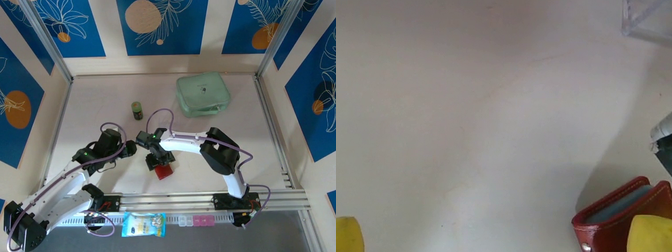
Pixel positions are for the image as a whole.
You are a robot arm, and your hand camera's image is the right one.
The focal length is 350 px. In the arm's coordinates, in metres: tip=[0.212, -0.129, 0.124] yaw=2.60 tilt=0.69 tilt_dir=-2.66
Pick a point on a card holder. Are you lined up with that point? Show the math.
Card holder: at (620, 227)
Spot straight below the gripper: (417, 190)
Offset right in the picture ≈ 0.124 m
Offset up in the picture ≈ -0.027 m
Picture right, in the arm's axes = (cos(yaw), sin(yaw)) = (cos(2.60), sin(2.60)) = (-0.857, 0.516)
Picture up, in the arm's axes = (-sin(yaw), cos(yaw)) = (-0.516, -0.857)
Move = offset right * picture right + offset up * picture up = 0.124 * (-0.857, 0.516) + (-0.027) * (-0.516, -0.857) = (-0.092, 0.087) m
Goal = tip + move = (0.212, -0.129) + (-0.092, 0.087) = (0.120, -0.042) m
Length of the move = sqrt((-0.092)^2 + 0.087^2) = 0.127 m
Lined up (within 0.02 m)? 0.127 >= 0.02, so no
